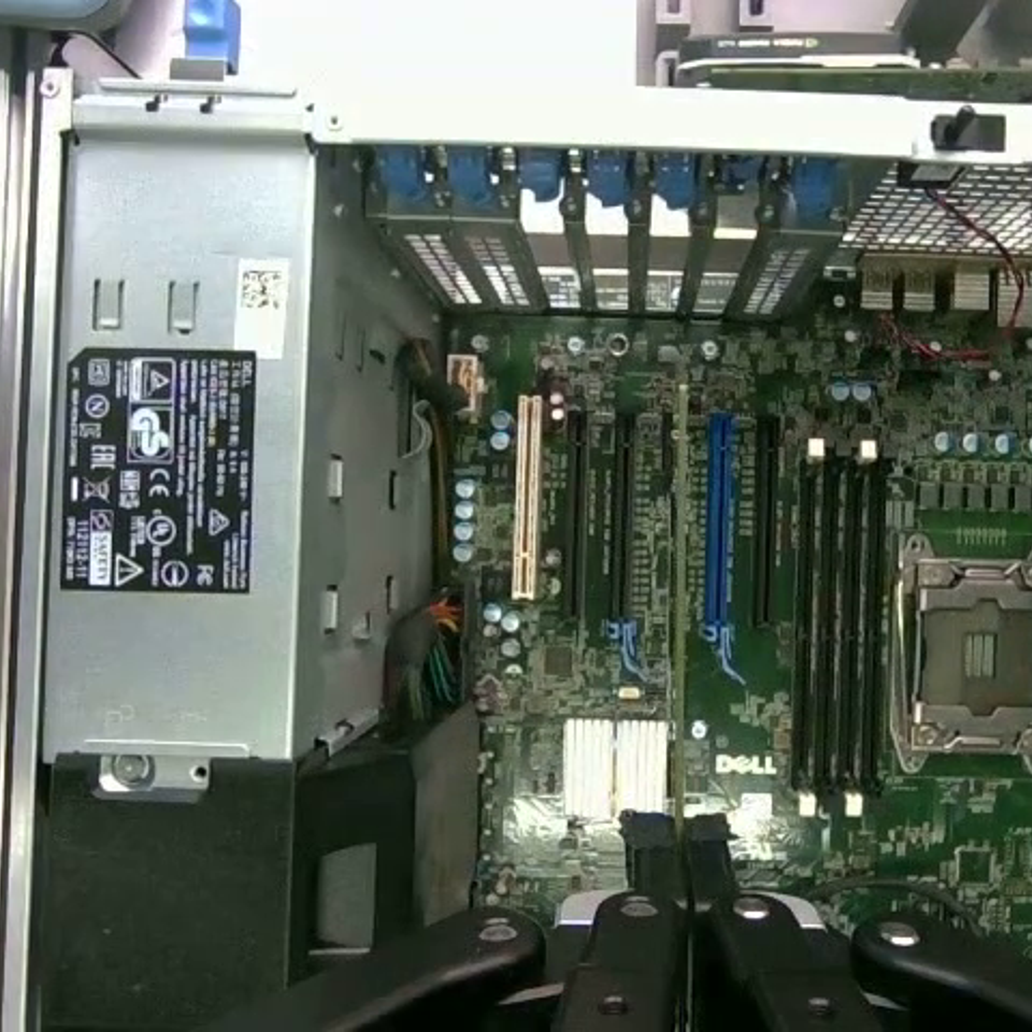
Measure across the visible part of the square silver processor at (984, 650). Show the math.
True size ≈ 8.3 cm
Opposite edges: (981, 753), (987, 560)
Size in pixels = √((987 - 981)² + (753 - 560)²) = 193 px
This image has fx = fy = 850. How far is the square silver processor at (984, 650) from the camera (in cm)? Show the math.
Depth = focal length × true size / size in pixels = 850 × 8.3 / 193 = 36.6 cm
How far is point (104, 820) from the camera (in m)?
0.218
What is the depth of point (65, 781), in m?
0.218
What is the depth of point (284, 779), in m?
0.219
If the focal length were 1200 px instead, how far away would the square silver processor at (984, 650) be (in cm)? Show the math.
Depth = focal length × true size / size in pixels = 1200 × 8.3 / 193 = 51.6 cm
